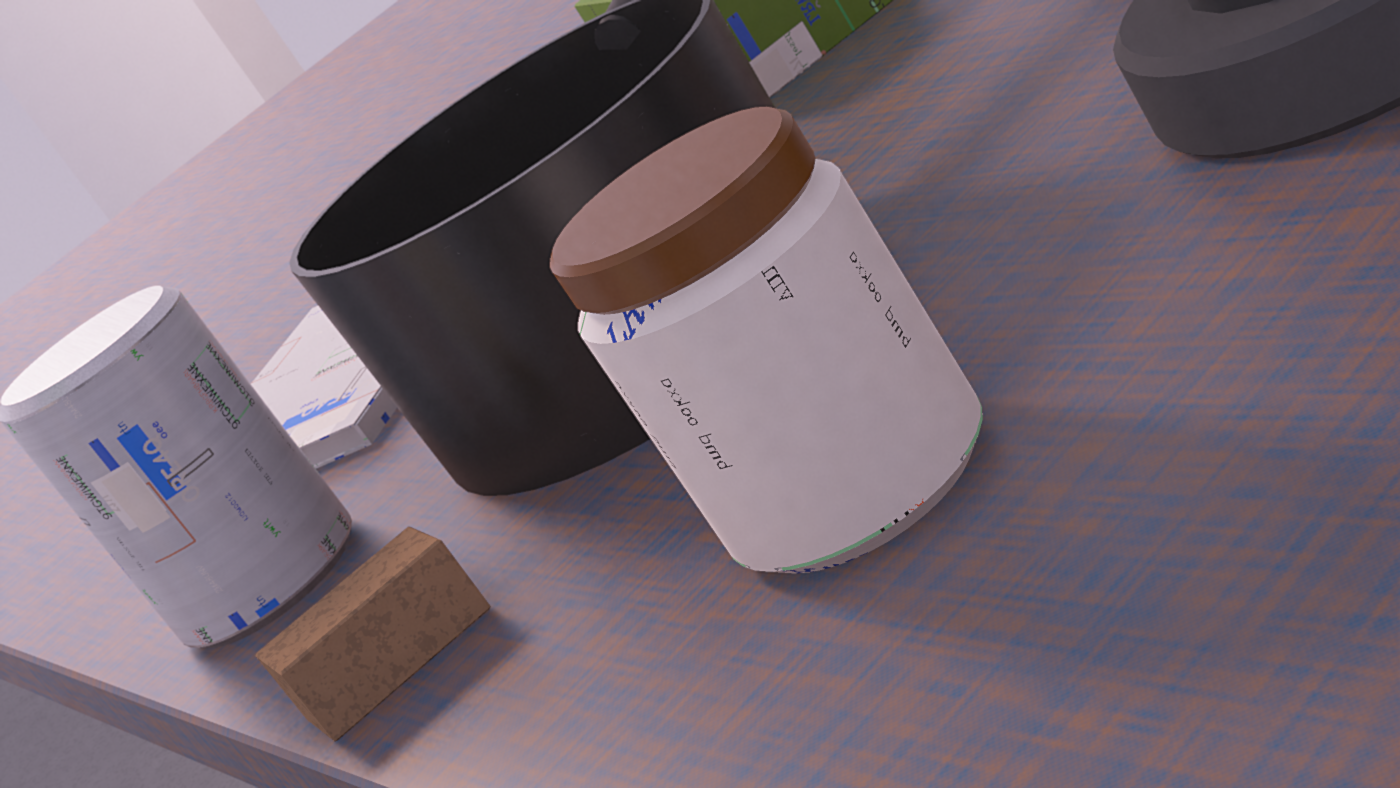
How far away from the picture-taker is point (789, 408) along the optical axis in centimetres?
50.0

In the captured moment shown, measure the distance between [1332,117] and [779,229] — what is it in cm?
17.4

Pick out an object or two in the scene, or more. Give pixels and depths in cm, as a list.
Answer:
- jar (769,344): 49.3 cm
- box (373,631): 60.7 cm

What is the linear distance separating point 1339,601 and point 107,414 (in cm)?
42.5

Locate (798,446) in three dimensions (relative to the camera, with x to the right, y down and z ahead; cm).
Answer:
(2.4, 1.3, 50.4)

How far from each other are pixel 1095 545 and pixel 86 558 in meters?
0.575

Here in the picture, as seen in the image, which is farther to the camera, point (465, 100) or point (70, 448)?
point (465, 100)

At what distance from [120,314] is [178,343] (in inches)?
1.37

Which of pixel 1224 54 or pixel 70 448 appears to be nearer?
pixel 1224 54

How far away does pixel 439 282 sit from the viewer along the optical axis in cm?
64.5

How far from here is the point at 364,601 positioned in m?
0.606

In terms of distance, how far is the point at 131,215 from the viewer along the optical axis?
168.0cm

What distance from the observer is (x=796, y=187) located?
497mm

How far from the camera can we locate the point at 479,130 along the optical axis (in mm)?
789

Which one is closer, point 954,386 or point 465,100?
point 954,386

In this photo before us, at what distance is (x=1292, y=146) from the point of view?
22.84 inches

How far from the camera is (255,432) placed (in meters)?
0.713

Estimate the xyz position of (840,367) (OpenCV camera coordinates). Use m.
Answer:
(0.034, -0.006, 0.500)
